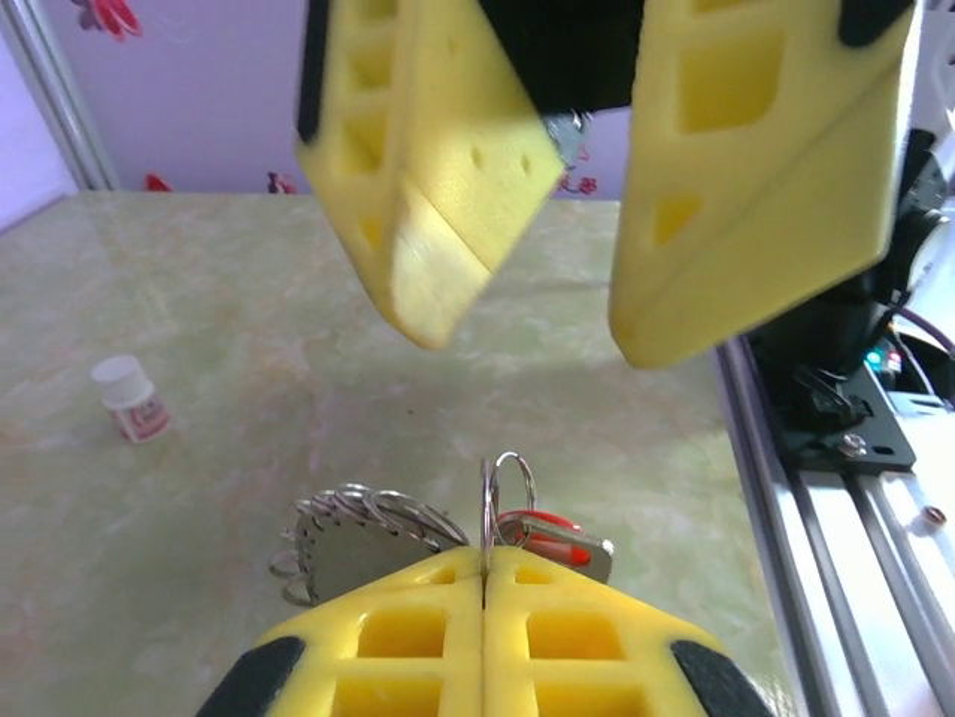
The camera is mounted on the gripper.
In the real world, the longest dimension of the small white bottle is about 2.2 in.
